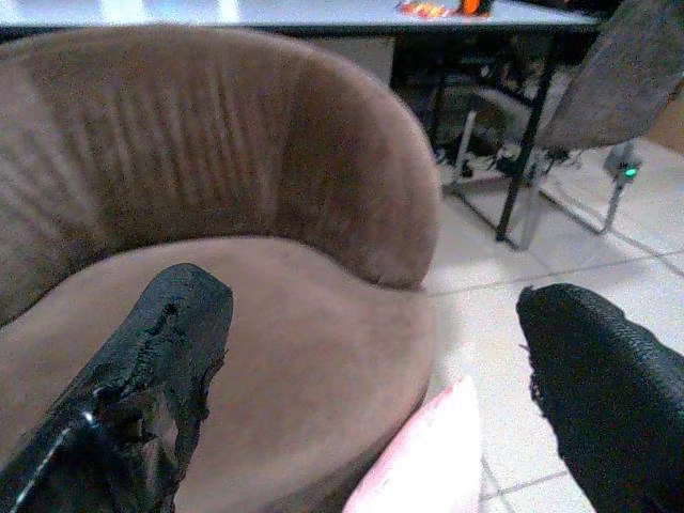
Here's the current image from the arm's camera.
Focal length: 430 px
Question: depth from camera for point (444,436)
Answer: Roughly 22.0 in from the viewpoint.

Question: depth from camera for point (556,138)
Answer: Roughly 49.6 in from the viewpoint.

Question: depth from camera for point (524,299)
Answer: Roughly 4.1 in from the viewpoint.

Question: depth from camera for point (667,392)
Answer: Roughly 2.6 in from the viewpoint.

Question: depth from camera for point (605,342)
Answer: Roughly 3.0 in from the viewpoint.

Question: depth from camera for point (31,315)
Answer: Roughly 25.9 in from the viewpoint.

